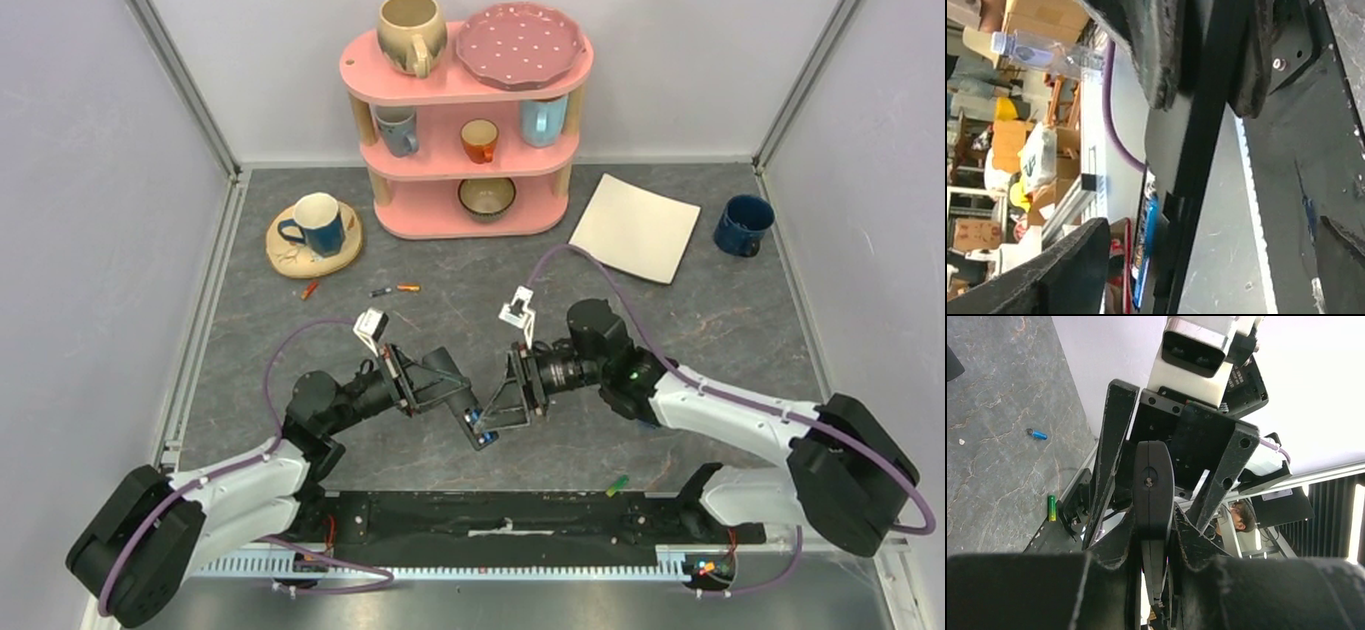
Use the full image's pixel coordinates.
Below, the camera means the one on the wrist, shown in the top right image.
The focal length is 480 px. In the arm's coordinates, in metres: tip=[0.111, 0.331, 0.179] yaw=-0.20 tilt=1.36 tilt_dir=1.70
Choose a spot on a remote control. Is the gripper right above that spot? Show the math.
Remote control: pixel (1207, 95)
Spot straight below the gripper: (1210, 226)
Gap right in the image ≈ 0.043 m
Gap up in the image ≈ 0.020 m
Image right, in the arm's axes = (cos(yaw), sin(yaw)) = (cos(-0.20), sin(-0.20)) = (0.980, -0.199)
Image up, in the arm's axes = (-sin(yaw), cos(yaw)) = (0.199, 0.980)
Move = gap right × image right + gap up × image up = 0.043 × (0.980, -0.199) + 0.020 × (0.199, 0.980) = (0.046, 0.011) m
Goal = tip + move = (0.111, 0.331) + (0.046, 0.011) = (0.157, 0.342) m
Length of the move = √(0.046² + 0.011²) = 0.047 m
Lined up (within 0.02 m)? 0.047 ≥ 0.02, so no
